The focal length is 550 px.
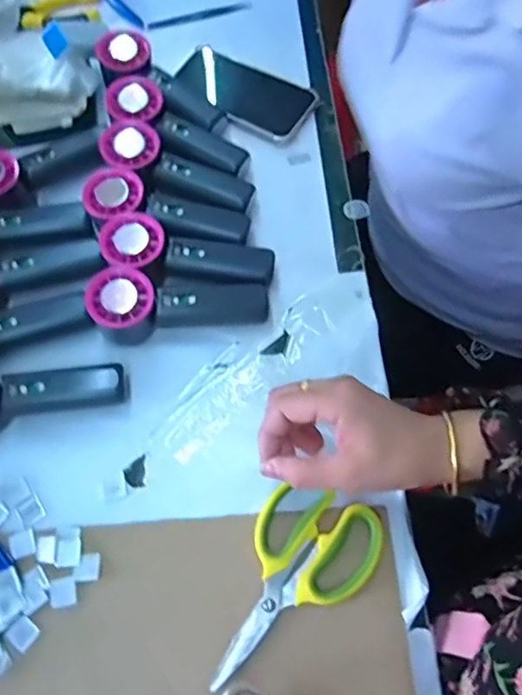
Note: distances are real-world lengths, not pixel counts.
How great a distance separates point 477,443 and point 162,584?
26.5cm

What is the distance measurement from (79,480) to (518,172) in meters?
0.412

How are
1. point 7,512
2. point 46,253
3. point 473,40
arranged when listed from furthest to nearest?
point 46,253, point 7,512, point 473,40

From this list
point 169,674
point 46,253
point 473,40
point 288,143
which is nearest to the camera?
point 473,40

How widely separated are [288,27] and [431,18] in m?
0.312

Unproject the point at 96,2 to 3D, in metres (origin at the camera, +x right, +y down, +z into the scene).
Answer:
(-0.211, -0.442, 0.703)

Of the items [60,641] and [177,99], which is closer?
[60,641]

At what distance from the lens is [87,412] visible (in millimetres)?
479

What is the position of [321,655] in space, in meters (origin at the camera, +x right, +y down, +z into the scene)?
(0.045, 0.229, 0.403)

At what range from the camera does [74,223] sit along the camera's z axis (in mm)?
538

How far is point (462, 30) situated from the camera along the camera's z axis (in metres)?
0.375

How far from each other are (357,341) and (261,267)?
11.3cm

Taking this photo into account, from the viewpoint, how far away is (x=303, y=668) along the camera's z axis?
40.3cm

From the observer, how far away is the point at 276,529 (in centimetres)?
43.9

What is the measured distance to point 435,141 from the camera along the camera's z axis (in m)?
0.416

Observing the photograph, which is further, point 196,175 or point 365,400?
point 196,175

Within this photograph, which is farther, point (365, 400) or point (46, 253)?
point (46, 253)

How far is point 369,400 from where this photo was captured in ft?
1.266

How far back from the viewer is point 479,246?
53.9 cm

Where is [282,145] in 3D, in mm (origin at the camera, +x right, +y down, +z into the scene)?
(24, -217, 594)

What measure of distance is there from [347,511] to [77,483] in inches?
8.87

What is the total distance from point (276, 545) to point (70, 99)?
0.492 m

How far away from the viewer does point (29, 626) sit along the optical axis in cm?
41.4
